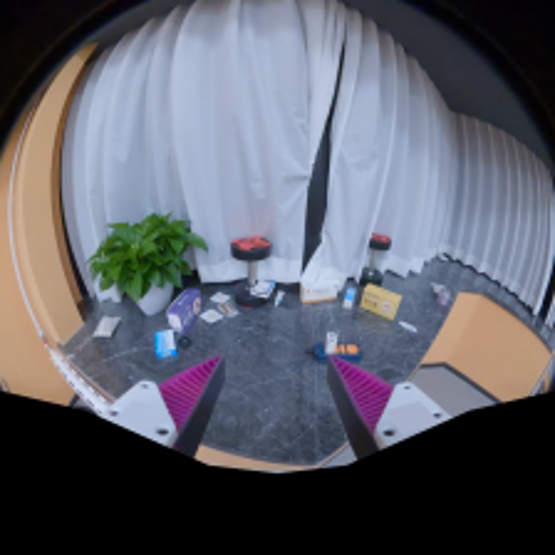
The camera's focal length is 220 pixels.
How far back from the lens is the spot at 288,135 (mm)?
~626 millimeters
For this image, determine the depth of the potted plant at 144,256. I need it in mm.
~618 millimeters
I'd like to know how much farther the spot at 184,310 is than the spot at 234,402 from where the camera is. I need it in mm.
~223 millimeters
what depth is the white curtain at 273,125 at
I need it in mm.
~588 millimeters
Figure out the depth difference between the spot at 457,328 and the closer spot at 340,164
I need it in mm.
~607 millimeters
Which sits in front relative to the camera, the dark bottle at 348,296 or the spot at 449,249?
the dark bottle at 348,296
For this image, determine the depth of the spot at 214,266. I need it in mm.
~955 millimeters
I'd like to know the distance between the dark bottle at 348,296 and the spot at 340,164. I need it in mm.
~569 millimeters
